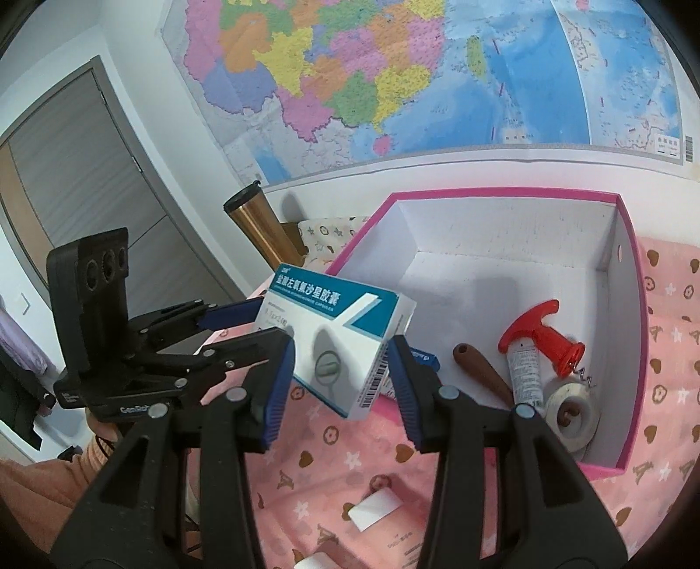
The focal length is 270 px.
Seen from the camera, point (x=400, y=255) lies at a depth of 35.6 centimeters.
Point (x=279, y=58) and point (x=201, y=191) are 76.6 centimeters apart.
In camera coordinates, point (x=279, y=58) has a depth of 29.6 centimeters.
Compared with point (x=295, y=302), point (x=141, y=287) is farther from the lens by 86.3 centimeters.
Point (x=200, y=208) appears at a camera distance of 107.0 centimeters.
The estimated distance from point (x=200, y=208) to point (x=141, y=287) is 48.0 centimeters.
Point (x=361, y=309) is at a depth of 12.7 centimeters.
